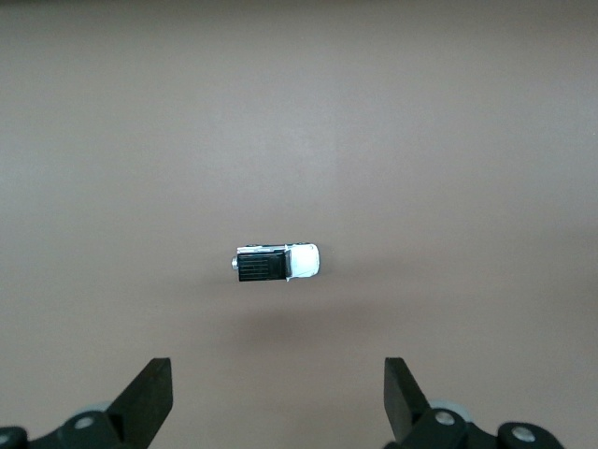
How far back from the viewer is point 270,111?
55.5cm

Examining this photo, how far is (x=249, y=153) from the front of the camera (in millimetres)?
561

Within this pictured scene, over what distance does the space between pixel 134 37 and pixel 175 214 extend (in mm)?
272

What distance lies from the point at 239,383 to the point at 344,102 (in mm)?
483

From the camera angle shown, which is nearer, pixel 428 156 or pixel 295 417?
pixel 428 156

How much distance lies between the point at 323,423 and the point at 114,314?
15.34 inches

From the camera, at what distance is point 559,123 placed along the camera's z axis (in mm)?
564

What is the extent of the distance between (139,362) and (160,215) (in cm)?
24.5

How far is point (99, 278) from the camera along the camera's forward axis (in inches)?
22.72

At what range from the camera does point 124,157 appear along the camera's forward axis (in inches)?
22.00

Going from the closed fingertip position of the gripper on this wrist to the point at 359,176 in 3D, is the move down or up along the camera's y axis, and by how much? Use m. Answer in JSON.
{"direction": "up", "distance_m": 0.144}

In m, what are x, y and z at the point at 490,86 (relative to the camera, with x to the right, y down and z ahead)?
(0.292, -0.220, 0.557)

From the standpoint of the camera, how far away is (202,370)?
594 mm

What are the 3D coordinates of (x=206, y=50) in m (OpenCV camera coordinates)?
(-0.145, -0.270, 0.545)

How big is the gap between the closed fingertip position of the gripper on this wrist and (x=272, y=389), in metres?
0.483

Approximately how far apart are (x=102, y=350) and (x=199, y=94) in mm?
439

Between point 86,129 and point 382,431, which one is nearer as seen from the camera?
point 86,129

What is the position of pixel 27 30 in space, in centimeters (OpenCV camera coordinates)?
(-40.9, -29.5, 53.8)

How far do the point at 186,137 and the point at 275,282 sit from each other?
26.4cm

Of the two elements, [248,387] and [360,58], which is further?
[248,387]

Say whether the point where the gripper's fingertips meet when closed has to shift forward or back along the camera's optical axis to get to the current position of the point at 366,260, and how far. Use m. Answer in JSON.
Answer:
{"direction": "forward", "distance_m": 0.417}

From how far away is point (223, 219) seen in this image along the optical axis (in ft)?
1.874

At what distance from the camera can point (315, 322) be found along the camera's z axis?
23.23 inches

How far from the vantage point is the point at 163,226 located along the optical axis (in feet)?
1.872

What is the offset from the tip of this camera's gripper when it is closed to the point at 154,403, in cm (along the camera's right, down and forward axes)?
(-4.5, 0.3, -3.0)
